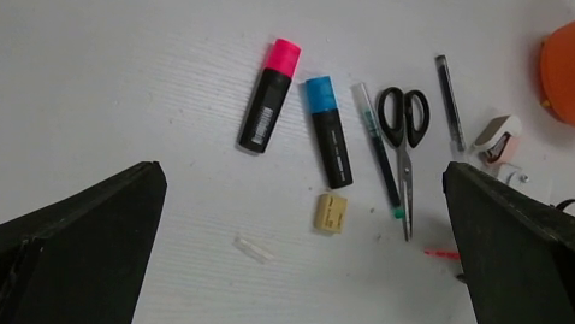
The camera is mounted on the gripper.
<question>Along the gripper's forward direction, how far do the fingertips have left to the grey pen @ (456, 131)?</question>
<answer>About 240 millimetres.</answer>
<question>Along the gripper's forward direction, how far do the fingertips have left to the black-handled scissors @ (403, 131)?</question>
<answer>About 215 millimetres.</answer>
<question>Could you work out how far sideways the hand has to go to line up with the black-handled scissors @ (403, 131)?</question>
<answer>90 millimetres to the right.</answer>
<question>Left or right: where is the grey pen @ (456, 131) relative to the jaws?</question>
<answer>Right.</answer>
